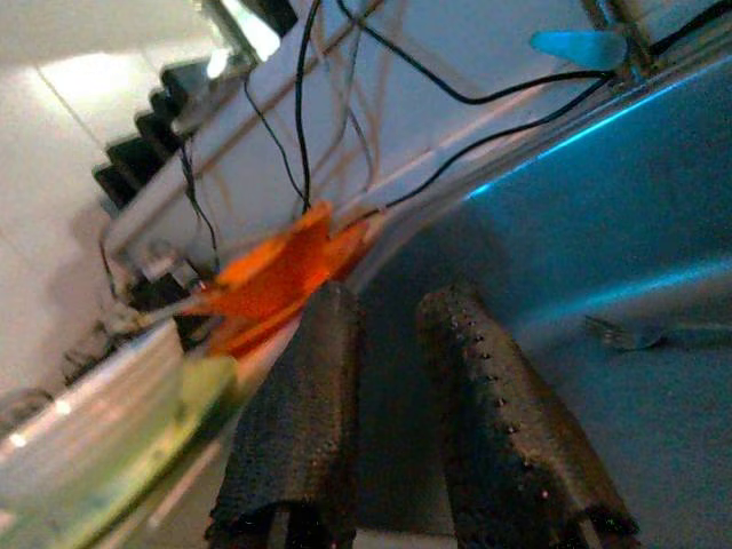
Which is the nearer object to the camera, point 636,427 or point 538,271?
point 636,427

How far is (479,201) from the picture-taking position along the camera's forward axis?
0.413 meters

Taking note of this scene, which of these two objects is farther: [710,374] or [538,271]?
[538,271]

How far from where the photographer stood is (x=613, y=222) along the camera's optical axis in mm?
374

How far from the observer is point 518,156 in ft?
1.336

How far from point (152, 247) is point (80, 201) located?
0.192m

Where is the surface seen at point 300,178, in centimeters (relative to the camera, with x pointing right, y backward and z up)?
(-8.8, -60.6, 11.9)

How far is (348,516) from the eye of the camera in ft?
0.205

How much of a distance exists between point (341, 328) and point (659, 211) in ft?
1.194

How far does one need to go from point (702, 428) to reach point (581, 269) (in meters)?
0.157

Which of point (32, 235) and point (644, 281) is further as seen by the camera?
point (32, 235)

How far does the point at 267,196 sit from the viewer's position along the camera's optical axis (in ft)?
2.143

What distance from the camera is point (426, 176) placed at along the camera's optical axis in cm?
51.8

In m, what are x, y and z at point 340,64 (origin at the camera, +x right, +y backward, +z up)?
(-0.029, -0.506, 0.226)

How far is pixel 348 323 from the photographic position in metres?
0.084

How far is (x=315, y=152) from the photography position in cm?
58.1

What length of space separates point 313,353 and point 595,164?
1.179 feet

